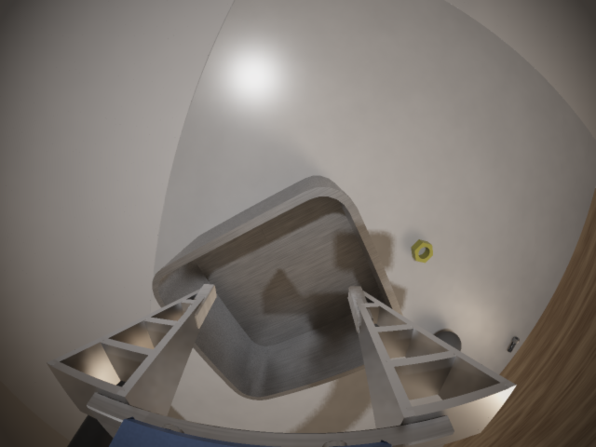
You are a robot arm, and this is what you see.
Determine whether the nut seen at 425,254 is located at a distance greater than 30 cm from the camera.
No.

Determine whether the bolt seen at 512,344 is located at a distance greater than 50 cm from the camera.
No.

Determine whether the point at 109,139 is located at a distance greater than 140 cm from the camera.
No.

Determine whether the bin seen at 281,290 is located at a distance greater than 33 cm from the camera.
No.

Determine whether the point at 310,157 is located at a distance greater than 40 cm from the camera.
No.

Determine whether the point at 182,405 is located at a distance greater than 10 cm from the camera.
Yes.

